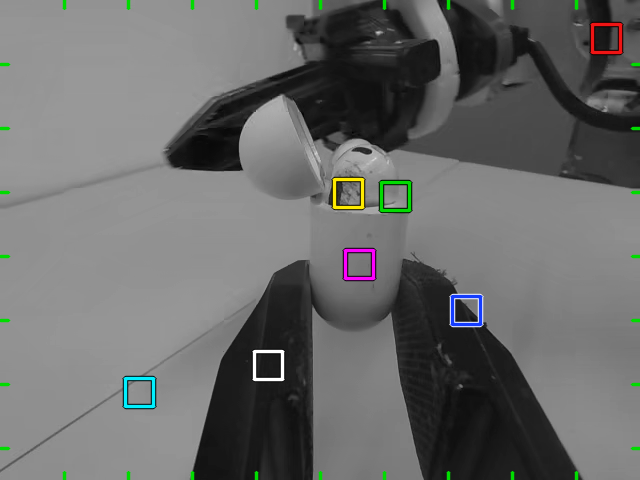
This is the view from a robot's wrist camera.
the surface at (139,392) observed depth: 0.234 m
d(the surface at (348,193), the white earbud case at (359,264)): 0.015 m
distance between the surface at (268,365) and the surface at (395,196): 0.043 m
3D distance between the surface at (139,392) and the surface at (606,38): 0.305 m
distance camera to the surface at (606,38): 0.174 m
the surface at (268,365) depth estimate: 0.063 m
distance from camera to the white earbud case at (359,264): 0.080 m
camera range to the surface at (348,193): 0.080 m
